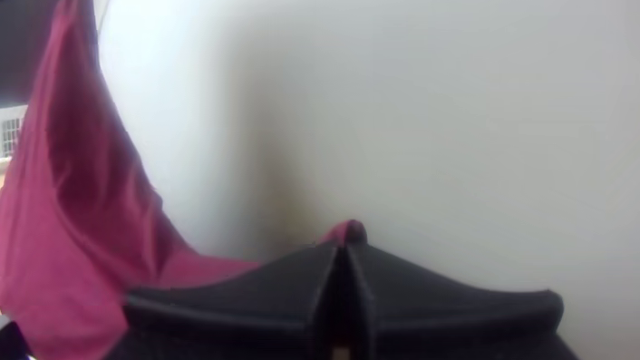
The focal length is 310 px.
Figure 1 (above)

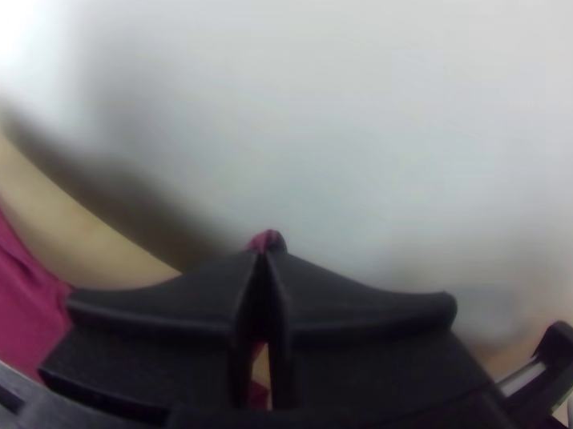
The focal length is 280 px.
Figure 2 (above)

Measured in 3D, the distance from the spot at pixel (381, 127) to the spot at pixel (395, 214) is 9 cm.
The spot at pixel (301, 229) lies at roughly 29 cm from the camera.
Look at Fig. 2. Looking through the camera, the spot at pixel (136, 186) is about 33 cm away.
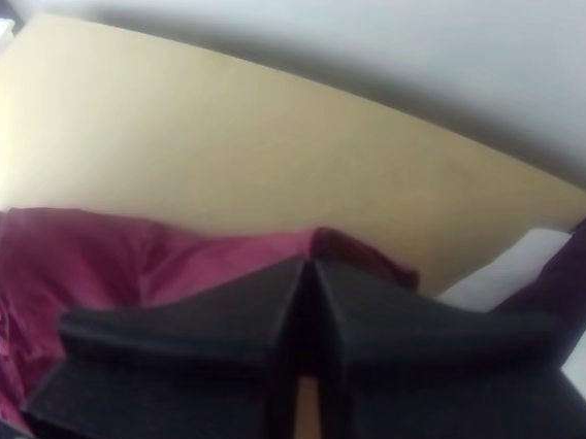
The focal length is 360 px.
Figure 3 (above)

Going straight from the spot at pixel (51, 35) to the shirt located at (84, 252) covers 50 cm.
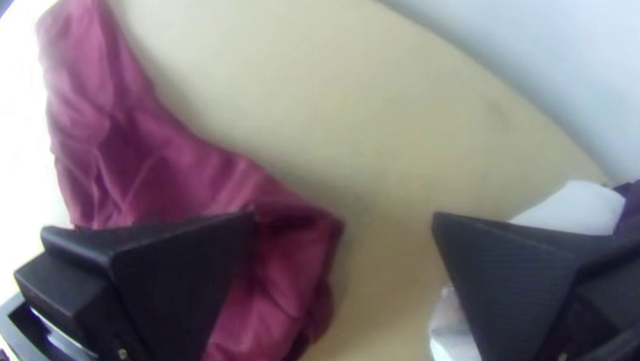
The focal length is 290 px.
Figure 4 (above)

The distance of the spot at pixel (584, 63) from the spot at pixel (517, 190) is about 21 cm.
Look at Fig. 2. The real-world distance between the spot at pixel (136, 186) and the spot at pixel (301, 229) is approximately 22 cm.
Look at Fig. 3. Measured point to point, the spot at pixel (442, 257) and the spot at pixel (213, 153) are 24 cm apart.
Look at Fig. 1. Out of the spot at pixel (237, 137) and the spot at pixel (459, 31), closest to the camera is the spot at pixel (459, 31).
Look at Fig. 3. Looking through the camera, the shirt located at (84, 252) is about 29 cm away.
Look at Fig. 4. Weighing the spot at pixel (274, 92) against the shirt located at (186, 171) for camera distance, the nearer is the shirt located at (186, 171).
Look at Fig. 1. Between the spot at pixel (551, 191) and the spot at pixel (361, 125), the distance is 31 cm.
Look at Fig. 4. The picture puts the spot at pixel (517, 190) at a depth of 21 cm.
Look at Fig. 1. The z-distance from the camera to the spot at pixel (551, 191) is 35 cm.
